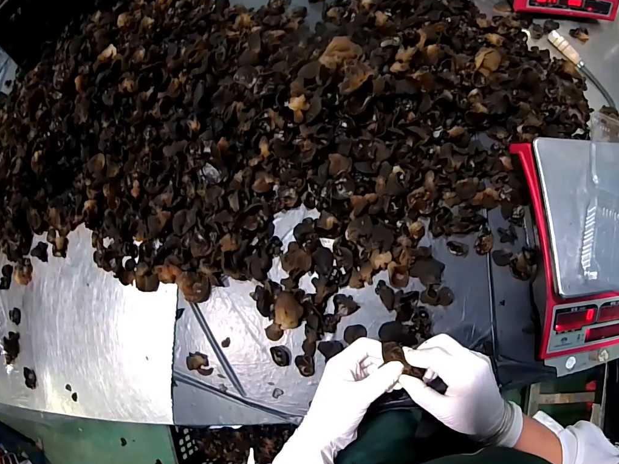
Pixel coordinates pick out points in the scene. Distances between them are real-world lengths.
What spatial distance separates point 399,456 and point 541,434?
0.15m

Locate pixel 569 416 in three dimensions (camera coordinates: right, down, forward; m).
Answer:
(1.052, 0.791, 1.153)

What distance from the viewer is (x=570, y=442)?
268 mm

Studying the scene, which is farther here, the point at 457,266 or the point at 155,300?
the point at 155,300

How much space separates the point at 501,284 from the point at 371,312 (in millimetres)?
195

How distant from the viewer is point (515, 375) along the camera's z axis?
45.3 cm

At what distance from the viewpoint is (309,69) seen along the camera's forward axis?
1.605 feet

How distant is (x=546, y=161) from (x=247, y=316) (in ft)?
1.53

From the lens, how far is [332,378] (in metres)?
0.35

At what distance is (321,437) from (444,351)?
14.5 cm

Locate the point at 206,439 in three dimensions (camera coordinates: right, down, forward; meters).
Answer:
(-0.397, 0.691, 1.122)

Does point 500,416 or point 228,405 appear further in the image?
point 228,405

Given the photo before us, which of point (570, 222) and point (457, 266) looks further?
point (457, 266)

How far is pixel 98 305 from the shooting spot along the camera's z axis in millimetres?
569

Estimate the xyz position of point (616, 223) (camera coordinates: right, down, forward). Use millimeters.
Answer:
(406, -17, 379)

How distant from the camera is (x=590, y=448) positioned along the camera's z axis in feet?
0.87

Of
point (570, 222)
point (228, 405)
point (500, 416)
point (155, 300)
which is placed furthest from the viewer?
point (155, 300)

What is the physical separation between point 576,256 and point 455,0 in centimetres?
52.4

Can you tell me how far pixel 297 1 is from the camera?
66.3cm

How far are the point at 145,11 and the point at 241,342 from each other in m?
0.59

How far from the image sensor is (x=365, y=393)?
32.7 centimetres

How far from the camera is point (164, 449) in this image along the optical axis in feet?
4.22

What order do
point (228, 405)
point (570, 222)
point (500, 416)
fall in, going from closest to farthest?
point (500, 416), point (570, 222), point (228, 405)
